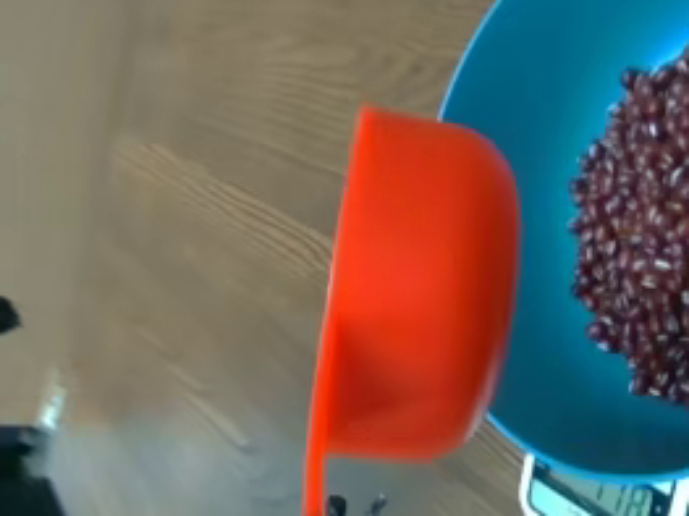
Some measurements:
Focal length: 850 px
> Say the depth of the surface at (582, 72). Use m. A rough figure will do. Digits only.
0.31
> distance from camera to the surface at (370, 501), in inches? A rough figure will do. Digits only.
19
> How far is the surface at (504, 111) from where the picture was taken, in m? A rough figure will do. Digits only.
0.31
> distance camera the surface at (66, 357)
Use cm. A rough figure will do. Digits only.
101
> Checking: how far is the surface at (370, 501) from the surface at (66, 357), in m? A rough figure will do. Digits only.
0.63
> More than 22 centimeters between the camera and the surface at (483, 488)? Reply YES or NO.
YES
